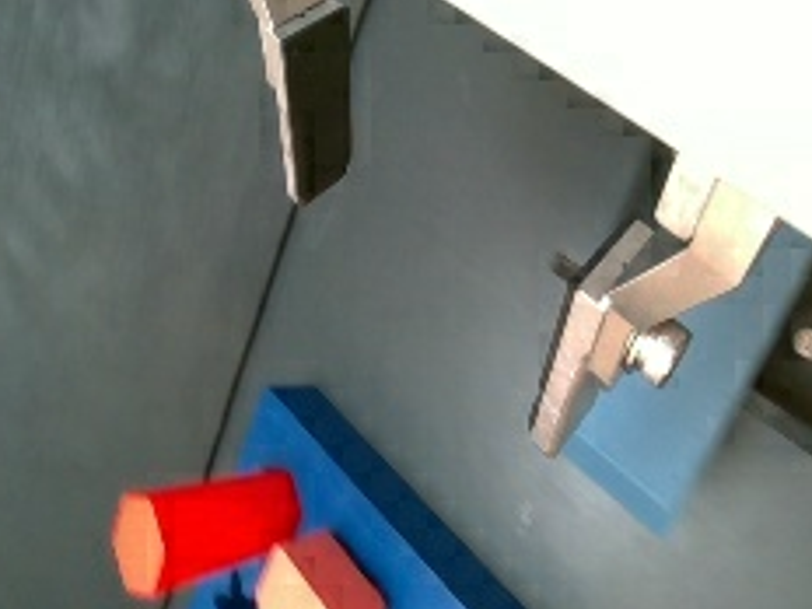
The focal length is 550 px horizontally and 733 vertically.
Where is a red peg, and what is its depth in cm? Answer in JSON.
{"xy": [166, 540], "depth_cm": 27.0}
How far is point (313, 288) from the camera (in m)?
0.405
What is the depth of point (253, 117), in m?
0.379
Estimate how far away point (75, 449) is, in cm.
42.8
